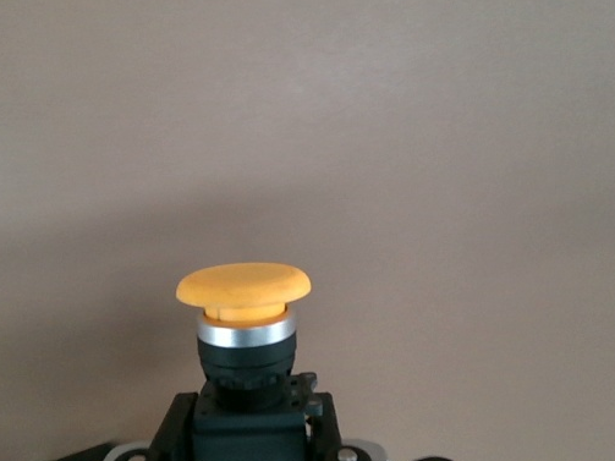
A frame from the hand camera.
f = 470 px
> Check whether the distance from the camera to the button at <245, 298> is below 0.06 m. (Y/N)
N
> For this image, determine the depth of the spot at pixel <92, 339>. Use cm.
38.8 cm
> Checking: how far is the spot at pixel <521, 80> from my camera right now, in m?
0.380 m
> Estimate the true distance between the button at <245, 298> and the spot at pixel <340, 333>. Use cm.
29.1 cm
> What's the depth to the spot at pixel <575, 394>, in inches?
17.3 in
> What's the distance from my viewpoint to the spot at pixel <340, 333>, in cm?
40.6 cm
